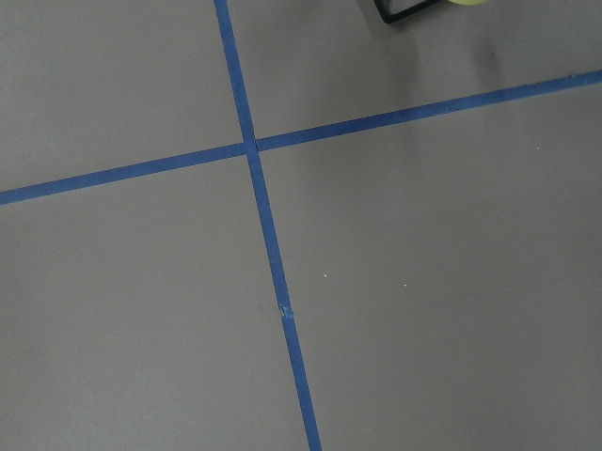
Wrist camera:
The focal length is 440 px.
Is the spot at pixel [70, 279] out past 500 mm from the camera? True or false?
false

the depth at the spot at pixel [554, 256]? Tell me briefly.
About 362 mm.

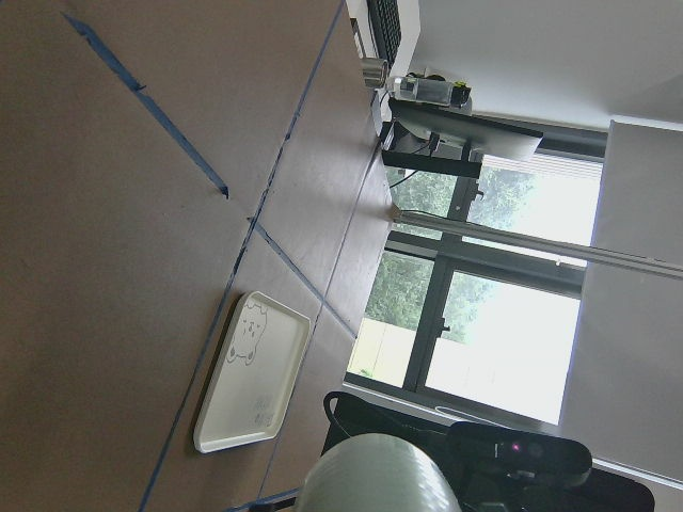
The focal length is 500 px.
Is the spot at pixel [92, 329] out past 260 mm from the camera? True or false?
true

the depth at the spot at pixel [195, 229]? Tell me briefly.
About 539 mm.

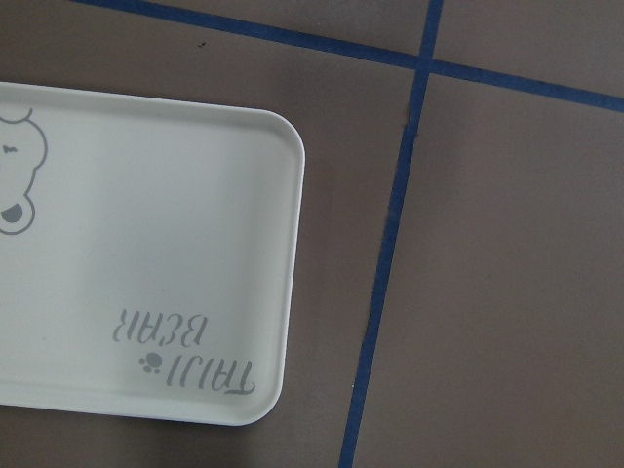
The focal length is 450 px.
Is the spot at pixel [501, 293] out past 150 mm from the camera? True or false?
true

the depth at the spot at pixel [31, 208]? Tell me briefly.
About 320 mm.

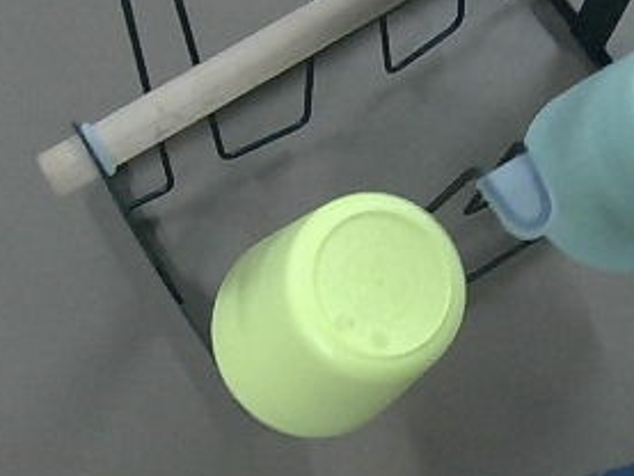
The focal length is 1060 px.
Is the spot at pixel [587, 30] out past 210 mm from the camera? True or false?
true

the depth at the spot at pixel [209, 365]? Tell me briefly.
About 469 mm.

